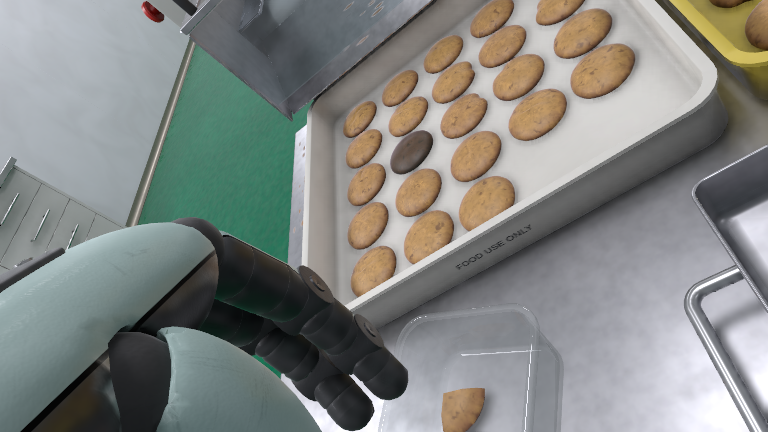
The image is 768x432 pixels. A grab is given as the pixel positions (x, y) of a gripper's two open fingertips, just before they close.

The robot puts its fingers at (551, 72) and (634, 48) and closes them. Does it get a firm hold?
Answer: No

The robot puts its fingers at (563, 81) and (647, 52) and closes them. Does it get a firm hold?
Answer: Yes

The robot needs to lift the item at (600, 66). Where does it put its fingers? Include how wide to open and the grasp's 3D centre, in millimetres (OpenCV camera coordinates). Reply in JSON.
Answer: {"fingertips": [[593, 105], [612, 41]], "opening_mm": 81, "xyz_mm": [217, -142, 570]}

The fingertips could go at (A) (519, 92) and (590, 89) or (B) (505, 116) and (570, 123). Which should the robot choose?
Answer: B

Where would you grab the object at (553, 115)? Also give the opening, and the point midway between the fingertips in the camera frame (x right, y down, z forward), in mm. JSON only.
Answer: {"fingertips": [[507, 118], [571, 115]], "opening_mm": 79, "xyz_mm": [161, -103, 601]}

